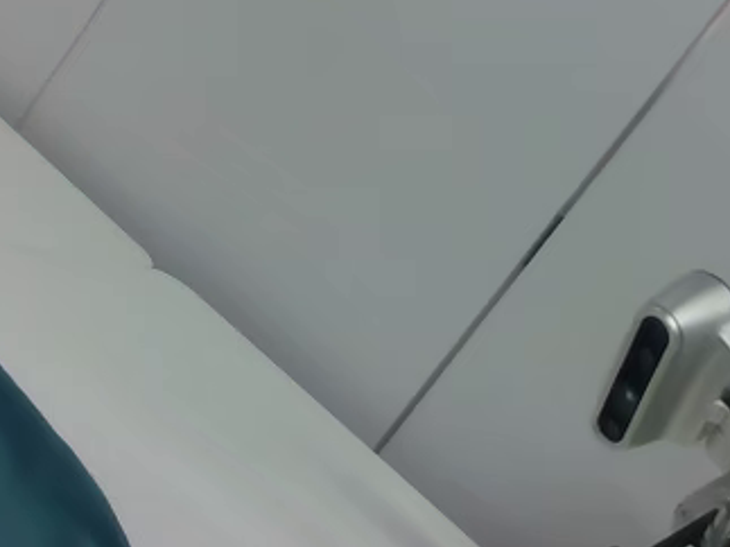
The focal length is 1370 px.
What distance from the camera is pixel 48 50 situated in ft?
3.428

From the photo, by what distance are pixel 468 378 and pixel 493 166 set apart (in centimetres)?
14.6

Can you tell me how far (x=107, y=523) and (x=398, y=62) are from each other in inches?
19.71

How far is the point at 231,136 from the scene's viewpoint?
3.281 ft

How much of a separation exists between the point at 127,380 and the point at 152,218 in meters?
0.297

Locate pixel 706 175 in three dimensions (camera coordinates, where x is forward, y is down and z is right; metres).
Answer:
(0.896, -0.063, 0.218)

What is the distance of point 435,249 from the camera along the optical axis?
0.953 meters

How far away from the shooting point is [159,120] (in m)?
1.018

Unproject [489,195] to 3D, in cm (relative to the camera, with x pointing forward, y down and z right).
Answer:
(94.1, -5.3, 8.4)

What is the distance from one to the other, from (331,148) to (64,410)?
1.253 ft

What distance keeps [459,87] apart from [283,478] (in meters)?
0.319

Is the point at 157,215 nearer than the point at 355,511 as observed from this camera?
No

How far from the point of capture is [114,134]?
1029 mm

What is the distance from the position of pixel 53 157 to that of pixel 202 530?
48.4cm

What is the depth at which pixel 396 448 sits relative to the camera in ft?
3.137

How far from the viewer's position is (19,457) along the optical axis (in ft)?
1.827

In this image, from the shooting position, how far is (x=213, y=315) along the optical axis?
0.968 meters

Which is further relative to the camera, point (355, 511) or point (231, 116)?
point (231, 116)

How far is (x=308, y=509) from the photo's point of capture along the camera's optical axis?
0.756 metres

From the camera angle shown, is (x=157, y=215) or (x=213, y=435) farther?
(x=157, y=215)

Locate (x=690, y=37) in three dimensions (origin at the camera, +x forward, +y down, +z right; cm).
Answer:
(89.8, -15.2, 20.9)
